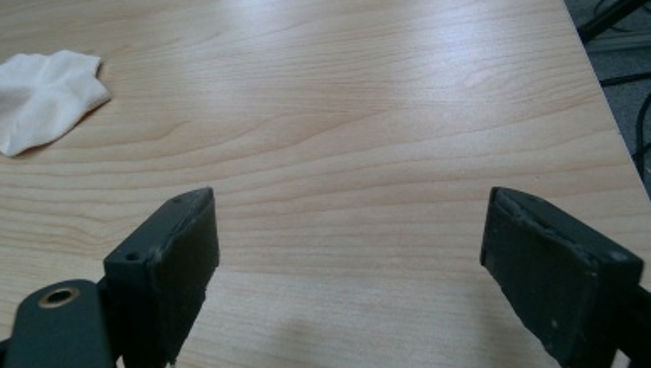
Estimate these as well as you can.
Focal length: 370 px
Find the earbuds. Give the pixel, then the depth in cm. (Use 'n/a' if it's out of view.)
n/a
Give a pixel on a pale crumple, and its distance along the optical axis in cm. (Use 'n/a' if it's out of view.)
column 31, row 96, 24 cm
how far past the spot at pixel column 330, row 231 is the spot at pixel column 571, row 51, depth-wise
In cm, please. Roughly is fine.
3 cm
